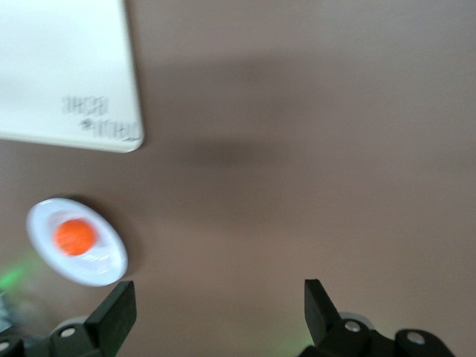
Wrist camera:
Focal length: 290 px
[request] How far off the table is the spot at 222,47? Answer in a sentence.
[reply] It's 0.0 centimetres up.
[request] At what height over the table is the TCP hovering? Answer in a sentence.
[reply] The drop is 28.0 centimetres.
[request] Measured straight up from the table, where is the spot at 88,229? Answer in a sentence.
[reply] Its height is 3.3 centimetres.
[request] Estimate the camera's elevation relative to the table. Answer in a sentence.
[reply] It's 39.1 centimetres up.
